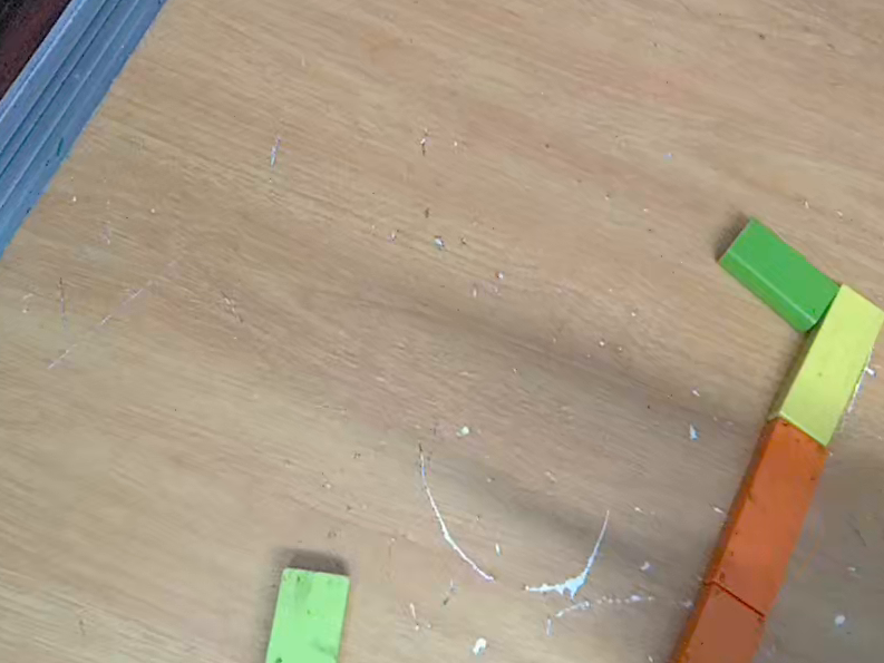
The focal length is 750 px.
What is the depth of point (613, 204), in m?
0.44
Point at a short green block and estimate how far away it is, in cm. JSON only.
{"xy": [316, 595], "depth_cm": 32.7}
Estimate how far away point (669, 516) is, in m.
0.37
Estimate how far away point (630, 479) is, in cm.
37.8
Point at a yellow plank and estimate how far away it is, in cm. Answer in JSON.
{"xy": [836, 349], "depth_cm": 40.7}
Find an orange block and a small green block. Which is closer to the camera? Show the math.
Orange block: pixel (777, 494), depth ≈ 37.4 cm
Small green block: pixel (761, 261), depth ≈ 41.9 cm
Depths: 37.4 < 41.9
Answer: orange block
